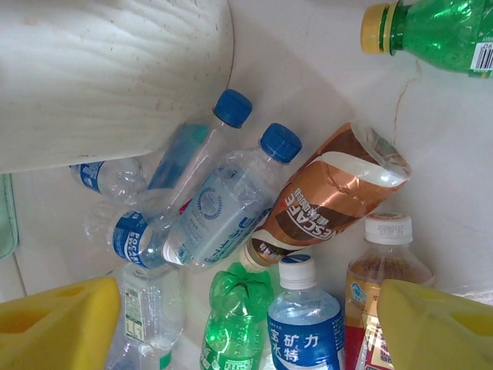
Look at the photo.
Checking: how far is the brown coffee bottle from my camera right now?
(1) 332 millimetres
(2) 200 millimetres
2
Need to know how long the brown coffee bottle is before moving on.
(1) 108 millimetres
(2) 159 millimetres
2
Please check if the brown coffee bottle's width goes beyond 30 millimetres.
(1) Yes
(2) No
1
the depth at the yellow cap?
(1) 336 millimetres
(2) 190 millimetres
2
